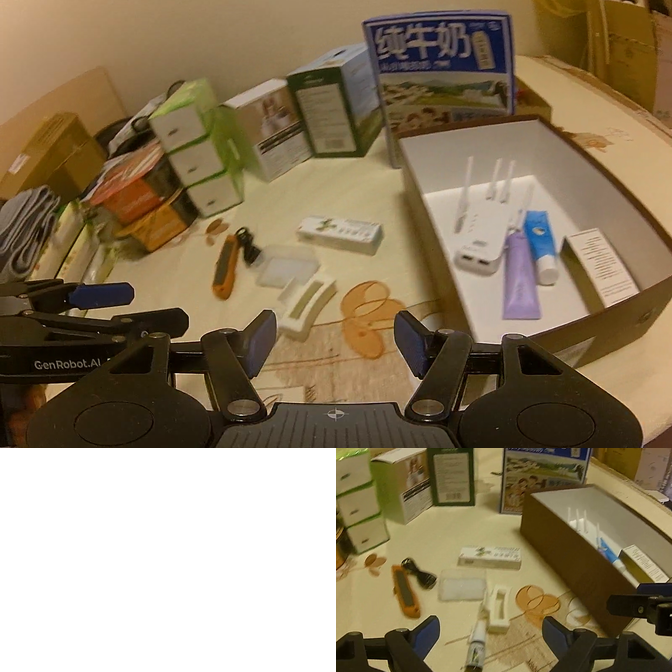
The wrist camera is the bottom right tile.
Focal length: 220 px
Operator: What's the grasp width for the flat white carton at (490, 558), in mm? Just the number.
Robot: 44
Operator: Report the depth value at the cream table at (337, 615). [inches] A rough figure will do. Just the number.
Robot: 14
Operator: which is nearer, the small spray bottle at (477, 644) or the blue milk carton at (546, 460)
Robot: small spray bottle
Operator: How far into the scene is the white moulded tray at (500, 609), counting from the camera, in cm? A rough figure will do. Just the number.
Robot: 36
